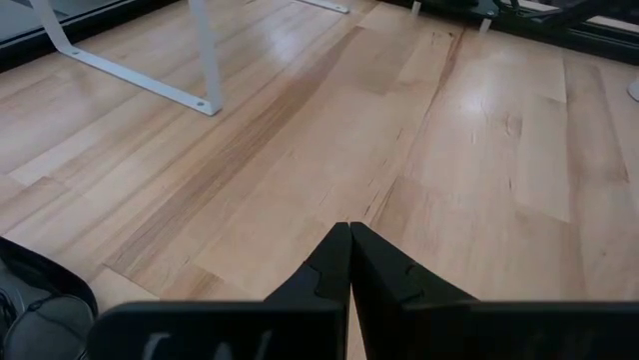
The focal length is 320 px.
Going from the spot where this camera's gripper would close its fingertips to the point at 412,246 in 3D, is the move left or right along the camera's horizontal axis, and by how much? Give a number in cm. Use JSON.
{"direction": "right", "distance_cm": 5.2}

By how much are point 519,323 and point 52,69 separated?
0.437 meters

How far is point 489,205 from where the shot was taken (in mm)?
252

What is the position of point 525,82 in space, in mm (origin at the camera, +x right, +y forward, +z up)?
(248, 391, 123)

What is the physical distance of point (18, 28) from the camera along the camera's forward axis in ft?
1.117

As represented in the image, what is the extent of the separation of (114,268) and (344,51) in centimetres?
34.0

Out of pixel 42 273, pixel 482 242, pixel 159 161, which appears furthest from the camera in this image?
pixel 159 161

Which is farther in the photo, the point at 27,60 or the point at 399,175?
the point at 27,60

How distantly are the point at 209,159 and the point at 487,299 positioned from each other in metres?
0.223

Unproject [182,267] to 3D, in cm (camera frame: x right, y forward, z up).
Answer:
(-8.6, 19.7, -5.1)

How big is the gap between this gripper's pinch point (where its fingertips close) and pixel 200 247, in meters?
0.134

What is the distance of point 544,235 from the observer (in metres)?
0.236

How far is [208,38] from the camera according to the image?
250 millimetres

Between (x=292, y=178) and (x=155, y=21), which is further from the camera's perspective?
(x=155, y=21)

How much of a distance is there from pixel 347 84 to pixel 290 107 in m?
0.078

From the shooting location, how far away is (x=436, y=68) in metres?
0.397

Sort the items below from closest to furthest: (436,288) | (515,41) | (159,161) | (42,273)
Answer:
(436,288), (42,273), (159,161), (515,41)

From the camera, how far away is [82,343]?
0.529ft

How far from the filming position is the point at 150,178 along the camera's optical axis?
0.242m

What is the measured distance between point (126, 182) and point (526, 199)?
12.27 inches

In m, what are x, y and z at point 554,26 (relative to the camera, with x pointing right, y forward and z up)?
(0.335, 0.460, 0.226)

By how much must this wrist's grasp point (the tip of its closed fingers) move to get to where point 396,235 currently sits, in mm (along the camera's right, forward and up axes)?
(42, 117, -17)

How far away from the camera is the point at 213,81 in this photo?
0.276 m

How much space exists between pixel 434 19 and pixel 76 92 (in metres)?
0.488

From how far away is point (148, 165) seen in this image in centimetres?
25.0

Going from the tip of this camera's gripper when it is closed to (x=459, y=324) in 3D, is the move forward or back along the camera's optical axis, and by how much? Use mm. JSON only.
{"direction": "back", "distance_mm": 71}

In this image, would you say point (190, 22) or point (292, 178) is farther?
point (190, 22)
